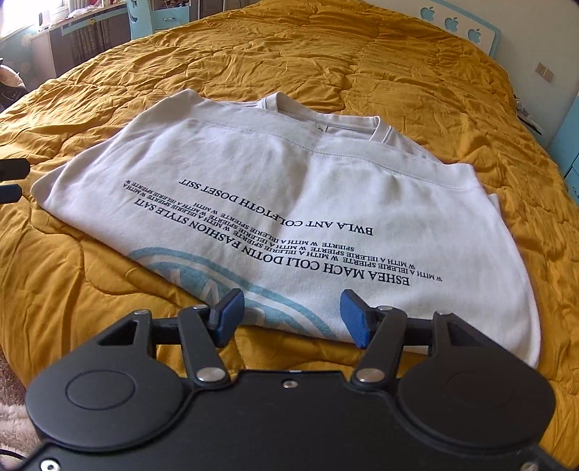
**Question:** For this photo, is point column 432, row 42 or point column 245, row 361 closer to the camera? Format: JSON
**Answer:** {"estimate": "point column 245, row 361"}

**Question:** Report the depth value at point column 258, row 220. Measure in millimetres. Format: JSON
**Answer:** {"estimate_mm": 217}

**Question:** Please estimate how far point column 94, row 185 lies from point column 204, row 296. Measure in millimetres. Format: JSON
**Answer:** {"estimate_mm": 172}

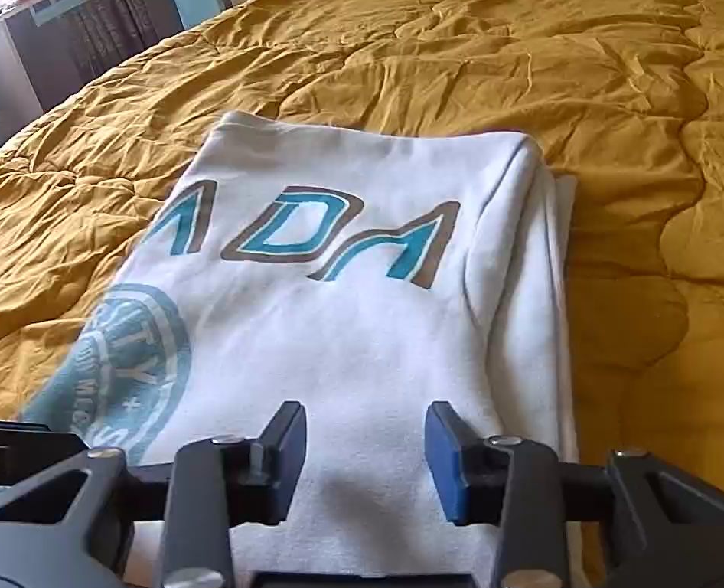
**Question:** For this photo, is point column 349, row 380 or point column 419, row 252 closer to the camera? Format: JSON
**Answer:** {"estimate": "point column 349, row 380"}

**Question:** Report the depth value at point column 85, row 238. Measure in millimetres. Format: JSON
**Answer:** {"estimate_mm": 405}

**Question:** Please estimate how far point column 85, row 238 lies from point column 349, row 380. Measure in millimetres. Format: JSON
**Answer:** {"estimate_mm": 297}

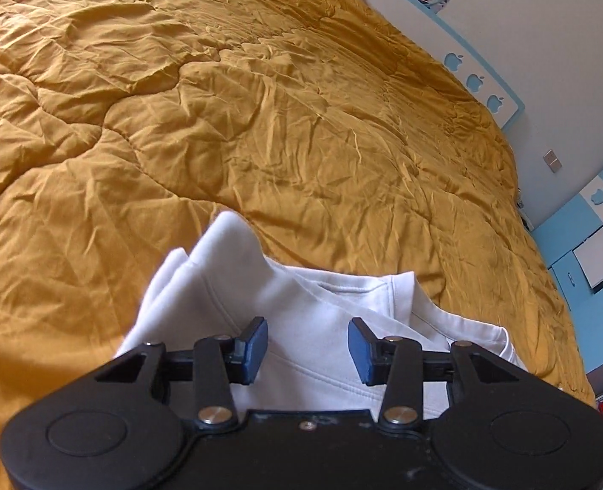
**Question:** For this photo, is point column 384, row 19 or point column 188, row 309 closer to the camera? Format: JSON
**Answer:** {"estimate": "point column 188, row 309"}

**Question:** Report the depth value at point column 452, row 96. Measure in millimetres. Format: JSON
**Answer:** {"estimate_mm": 1254}

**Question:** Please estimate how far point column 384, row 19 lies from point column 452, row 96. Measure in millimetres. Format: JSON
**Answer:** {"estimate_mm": 480}

